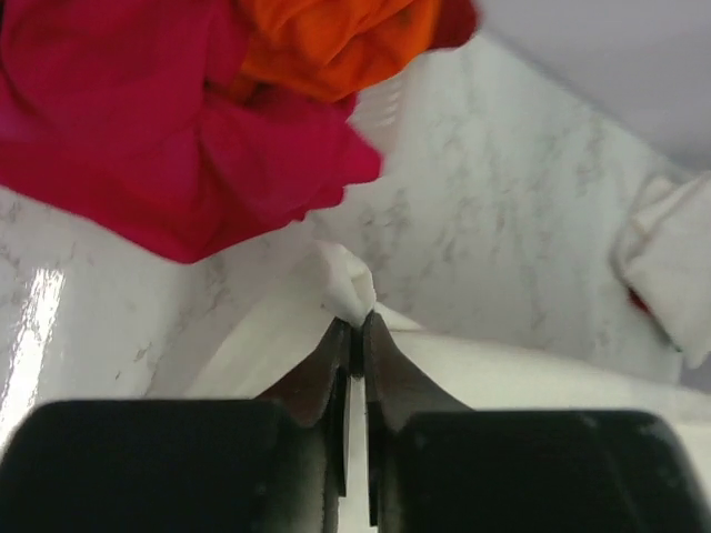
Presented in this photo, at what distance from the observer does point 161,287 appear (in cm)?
35.6

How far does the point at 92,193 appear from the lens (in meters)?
0.31

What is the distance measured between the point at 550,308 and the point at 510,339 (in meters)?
0.09

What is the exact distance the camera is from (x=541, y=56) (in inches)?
21.71

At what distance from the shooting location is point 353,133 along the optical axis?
322 millimetres

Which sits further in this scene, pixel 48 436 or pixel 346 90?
pixel 346 90

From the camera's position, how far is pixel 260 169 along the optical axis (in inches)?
11.40

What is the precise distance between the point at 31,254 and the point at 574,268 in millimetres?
630

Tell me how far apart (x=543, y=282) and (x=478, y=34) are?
1.074 feet

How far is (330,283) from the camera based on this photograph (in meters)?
0.14

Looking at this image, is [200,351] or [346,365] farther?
[200,351]

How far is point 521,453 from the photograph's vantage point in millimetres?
32

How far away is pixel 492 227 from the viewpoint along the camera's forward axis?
0.54m

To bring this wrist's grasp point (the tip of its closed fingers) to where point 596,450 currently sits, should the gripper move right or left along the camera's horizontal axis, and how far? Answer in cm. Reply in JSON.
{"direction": "right", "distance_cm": 1.9}

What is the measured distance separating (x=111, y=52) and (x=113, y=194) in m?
0.12

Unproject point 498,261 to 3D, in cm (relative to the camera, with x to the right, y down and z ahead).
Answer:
(17.1, -0.9, 54.6)

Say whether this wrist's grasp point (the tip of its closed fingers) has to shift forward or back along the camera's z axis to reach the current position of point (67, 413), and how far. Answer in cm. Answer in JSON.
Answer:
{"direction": "back", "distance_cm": 11.4}

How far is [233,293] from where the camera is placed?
0.39 m

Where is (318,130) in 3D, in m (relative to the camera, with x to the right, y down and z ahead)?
(-0.030, -0.095, 0.298)

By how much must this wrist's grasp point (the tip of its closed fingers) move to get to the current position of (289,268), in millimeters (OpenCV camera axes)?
(-66, -19, 262)

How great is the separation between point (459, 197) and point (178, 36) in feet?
1.14

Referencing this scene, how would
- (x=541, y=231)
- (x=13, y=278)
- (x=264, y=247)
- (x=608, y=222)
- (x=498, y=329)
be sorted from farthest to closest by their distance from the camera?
(x=608, y=222) > (x=541, y=231) > (x=498, y=329) > (x=264, y=247) > (x=13, y=278)

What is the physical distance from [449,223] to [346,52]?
0.24m

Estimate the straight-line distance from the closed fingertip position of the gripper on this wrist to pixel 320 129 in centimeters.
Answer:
19.0

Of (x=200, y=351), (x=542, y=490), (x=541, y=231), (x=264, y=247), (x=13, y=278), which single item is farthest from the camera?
(x=541, y=231)

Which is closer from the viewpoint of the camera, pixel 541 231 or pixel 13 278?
pixel 13 278

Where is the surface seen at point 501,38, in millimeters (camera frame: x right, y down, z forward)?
(172, -283, 530)
